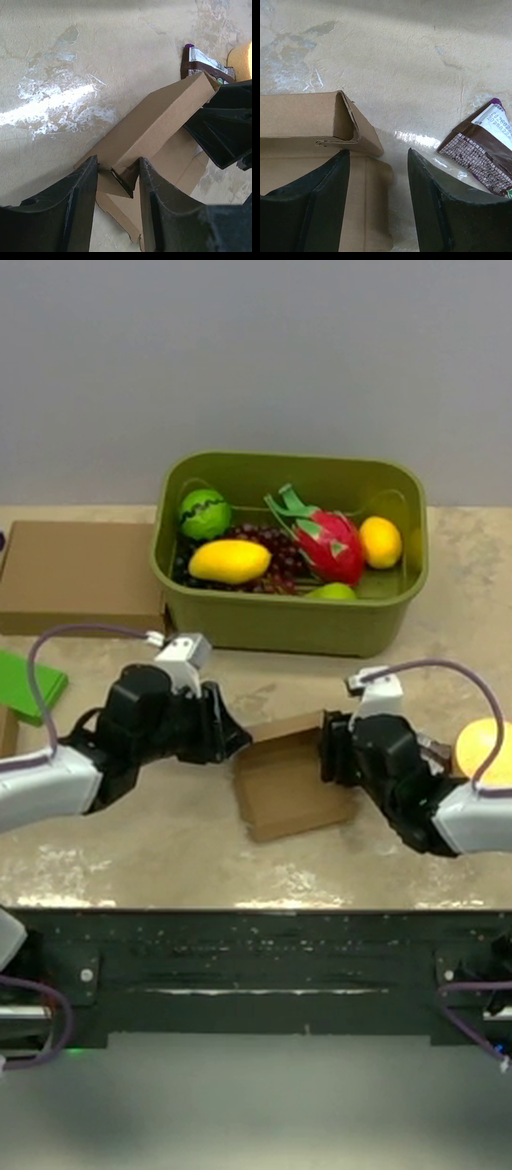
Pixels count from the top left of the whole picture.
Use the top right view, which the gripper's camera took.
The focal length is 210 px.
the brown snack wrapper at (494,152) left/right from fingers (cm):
right 8
